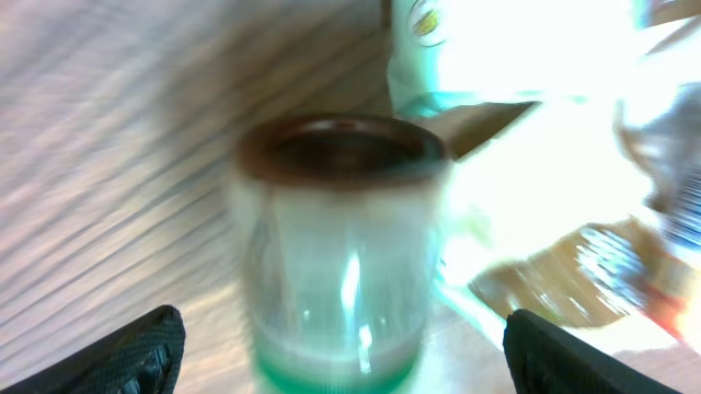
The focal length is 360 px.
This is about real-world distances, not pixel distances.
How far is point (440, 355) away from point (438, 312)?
0.035m

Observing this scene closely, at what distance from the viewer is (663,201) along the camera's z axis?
116 mm

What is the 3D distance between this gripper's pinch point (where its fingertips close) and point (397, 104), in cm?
7.5

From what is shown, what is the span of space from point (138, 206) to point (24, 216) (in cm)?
4.5

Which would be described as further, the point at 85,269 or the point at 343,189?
the point at 85,269

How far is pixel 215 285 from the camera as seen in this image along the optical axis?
0.167 metres

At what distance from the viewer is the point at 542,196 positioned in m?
0.120

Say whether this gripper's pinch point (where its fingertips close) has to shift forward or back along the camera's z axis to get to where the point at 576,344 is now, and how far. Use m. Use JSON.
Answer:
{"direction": "back", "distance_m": 0.024}

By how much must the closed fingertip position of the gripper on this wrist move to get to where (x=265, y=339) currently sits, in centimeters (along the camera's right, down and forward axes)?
(-2.4, 0.7, 0.8)

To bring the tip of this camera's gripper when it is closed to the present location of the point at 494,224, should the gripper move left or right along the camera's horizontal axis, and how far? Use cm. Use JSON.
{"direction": "right", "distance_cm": 5.3}

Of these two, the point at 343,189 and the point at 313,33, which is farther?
the point at 313,33

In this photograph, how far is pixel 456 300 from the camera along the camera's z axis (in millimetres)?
151

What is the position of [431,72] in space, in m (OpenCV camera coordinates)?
(0.023, -0.034, 0.098)

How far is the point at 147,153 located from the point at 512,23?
131 mm

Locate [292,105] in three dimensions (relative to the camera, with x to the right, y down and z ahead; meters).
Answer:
(-0.020, -0.034, 0.133)

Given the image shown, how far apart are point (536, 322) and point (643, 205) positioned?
0.246ft

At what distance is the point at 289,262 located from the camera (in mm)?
84

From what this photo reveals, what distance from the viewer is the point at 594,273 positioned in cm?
13.6

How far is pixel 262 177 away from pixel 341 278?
3.0cm

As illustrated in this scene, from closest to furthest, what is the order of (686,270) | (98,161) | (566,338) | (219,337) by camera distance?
(566,338) → (686,270) → (98,161) → (219,337)

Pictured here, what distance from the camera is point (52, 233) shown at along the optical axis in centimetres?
14.6

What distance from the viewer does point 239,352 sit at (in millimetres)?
189

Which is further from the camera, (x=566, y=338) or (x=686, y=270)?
(x=686, y=270)

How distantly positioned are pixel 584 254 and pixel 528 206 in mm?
33

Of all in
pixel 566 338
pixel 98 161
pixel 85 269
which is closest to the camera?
pixel 566 338

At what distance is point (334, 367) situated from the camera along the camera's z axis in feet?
0.325

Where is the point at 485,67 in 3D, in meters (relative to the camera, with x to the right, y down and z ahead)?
(0.039, -0.036, 0.100)
